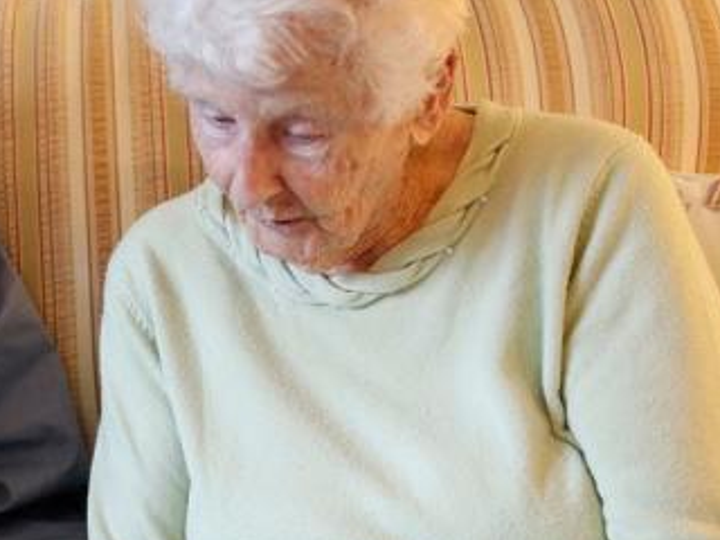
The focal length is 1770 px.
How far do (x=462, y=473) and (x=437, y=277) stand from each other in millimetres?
159

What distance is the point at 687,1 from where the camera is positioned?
1.86m

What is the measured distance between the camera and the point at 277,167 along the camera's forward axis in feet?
4.35

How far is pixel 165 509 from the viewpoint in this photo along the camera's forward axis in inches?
56.9

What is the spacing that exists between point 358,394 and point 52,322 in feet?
1.46

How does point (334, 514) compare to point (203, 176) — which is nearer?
point (334, 514)

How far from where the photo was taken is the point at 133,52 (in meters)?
1.78

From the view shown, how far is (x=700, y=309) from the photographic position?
4.46 ft

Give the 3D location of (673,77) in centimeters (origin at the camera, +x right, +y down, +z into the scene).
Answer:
(30, -19, 182)

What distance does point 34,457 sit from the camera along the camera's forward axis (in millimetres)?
1605

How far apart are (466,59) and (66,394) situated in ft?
1.70

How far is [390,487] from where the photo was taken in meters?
1.37

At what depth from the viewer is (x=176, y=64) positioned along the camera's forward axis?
4.36ft

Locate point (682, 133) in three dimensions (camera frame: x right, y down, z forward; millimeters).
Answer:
(313, -133, 1819)

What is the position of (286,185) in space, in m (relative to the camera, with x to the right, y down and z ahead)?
(-0.05, -0.06, 1.33)

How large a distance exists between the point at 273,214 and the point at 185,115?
1.48 ft

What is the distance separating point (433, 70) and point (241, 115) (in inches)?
6.1

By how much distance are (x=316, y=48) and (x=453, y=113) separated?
25 centimetres

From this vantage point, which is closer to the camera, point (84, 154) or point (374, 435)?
point (374, 435)

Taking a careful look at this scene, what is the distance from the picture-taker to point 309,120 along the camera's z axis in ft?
4.29
